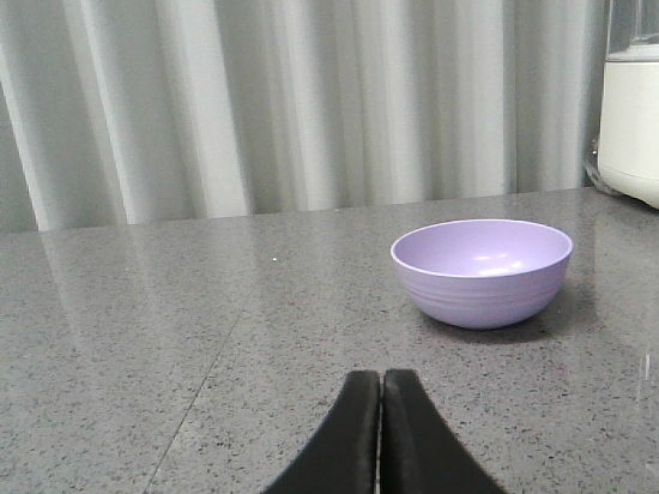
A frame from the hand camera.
How far do the fingertips need to slide left or right to match up with the bowl?
Answer:
4.9 centimetres right
With 40 centimetres more along my pointing direction, would I still be short of the bowl? Reply YES or NO.
Answer:
NO
